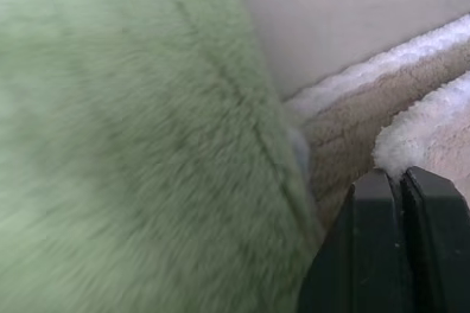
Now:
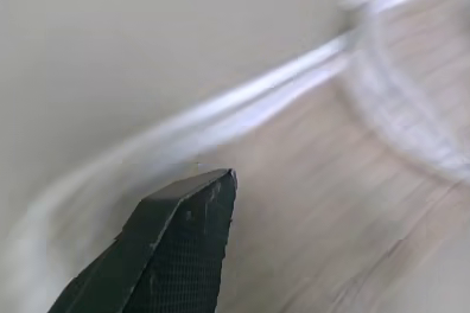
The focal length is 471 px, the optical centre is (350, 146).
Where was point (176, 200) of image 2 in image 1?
on the gripper
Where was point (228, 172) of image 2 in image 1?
on the gripper
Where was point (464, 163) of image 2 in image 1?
out of view
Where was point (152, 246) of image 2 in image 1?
on the gripper
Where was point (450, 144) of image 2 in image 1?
out of view
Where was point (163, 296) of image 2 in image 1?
on the gripper
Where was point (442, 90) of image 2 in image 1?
out of view
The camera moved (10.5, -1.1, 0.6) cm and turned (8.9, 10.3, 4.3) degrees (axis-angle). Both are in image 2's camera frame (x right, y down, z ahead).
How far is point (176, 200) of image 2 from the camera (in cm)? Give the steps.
Same point in image 1: it moves with the camera, so can't triangulate
Estimated depth ≈ 7.4 cm
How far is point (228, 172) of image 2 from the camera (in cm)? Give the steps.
Same point in image 1: it moves with the camera, so can't triangulate
Estimated depth ≈ 10.1 cm
